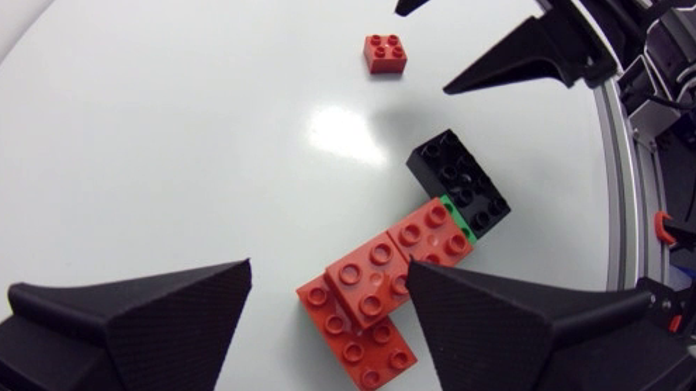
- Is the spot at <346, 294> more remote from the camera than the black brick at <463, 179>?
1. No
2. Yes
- 1.
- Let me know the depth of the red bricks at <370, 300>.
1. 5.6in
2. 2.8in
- 1.
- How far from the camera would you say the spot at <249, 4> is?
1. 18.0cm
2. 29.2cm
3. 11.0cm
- 2.
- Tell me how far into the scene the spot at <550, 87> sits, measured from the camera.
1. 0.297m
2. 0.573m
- 1.
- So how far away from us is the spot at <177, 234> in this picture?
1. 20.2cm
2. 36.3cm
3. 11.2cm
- 1.
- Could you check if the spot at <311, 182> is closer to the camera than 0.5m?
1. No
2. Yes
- 2.
